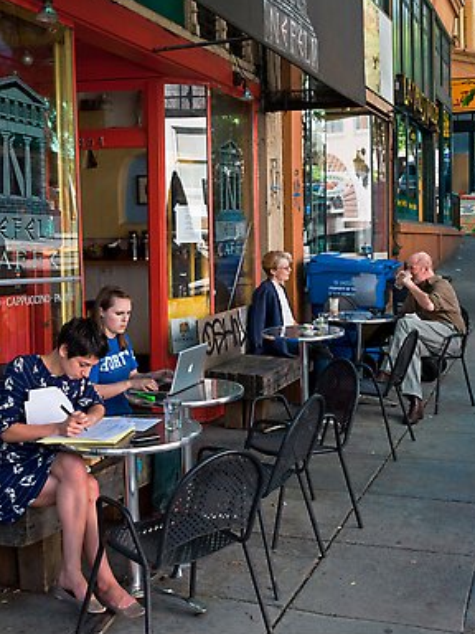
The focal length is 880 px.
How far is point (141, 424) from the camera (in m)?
4.070
